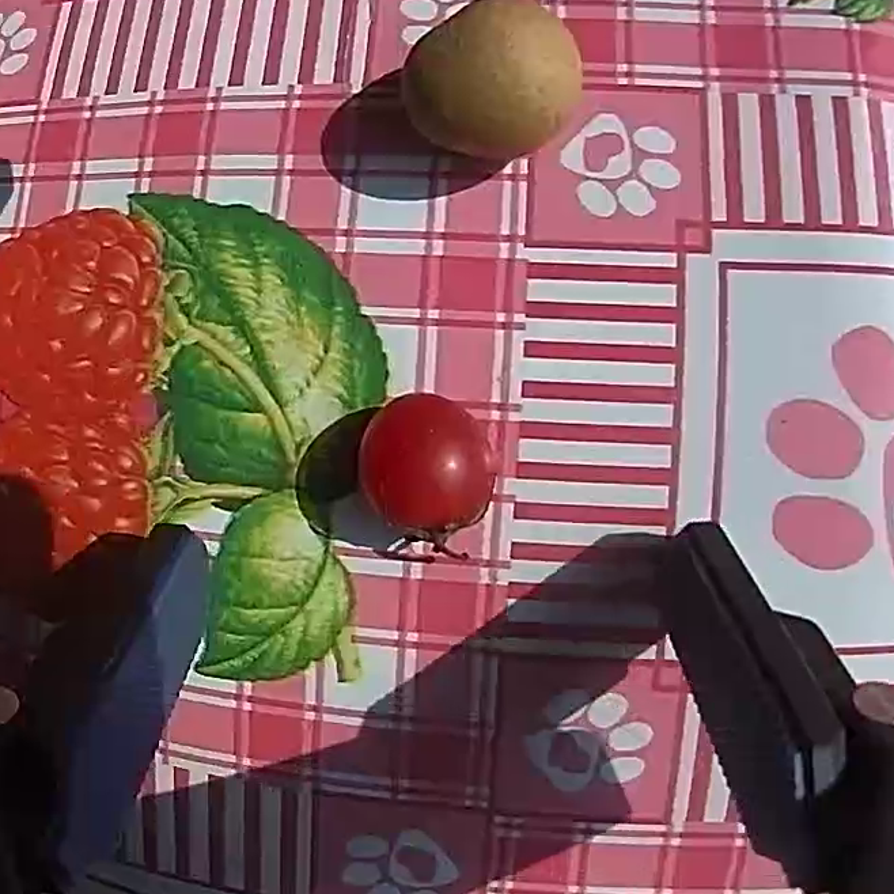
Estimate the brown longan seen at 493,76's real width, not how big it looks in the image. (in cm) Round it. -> About 3 cm across.
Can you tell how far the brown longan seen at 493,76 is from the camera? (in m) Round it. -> The depth is 0.12 m.
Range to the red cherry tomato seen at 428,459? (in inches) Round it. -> It's about 5 in away.
